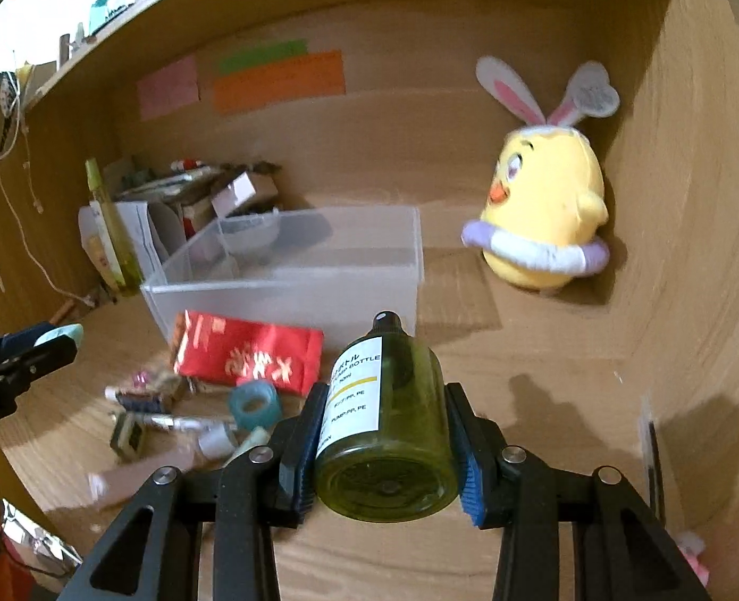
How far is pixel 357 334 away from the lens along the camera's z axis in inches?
10.61

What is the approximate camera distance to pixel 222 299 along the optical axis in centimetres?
25.9

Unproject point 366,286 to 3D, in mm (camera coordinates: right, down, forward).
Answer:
(-3, -10, 236)

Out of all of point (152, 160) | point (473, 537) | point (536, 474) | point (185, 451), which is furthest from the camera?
point (152, 160)

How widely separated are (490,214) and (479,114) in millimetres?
153

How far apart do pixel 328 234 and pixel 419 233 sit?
129 millimetres

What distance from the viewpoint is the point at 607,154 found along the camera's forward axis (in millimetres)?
269

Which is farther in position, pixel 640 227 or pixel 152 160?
pixel 152 160

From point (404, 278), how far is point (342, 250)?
181 mm

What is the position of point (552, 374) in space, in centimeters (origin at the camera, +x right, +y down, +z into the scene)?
(15.0, 6.1, 23.6)

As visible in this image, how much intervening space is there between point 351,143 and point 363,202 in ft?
0.290

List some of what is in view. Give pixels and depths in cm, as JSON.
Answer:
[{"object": "bin", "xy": [289, 283], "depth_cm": 24.3}, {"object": "green bottle", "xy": [390, 427], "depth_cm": 7.8}]

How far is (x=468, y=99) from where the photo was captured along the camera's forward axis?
345mm

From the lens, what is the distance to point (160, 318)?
0.282 m

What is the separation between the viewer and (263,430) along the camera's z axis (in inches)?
8.05

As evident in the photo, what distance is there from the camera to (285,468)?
70mm

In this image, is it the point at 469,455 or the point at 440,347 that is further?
the point at 440,347

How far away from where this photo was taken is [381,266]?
40.1 centimetres
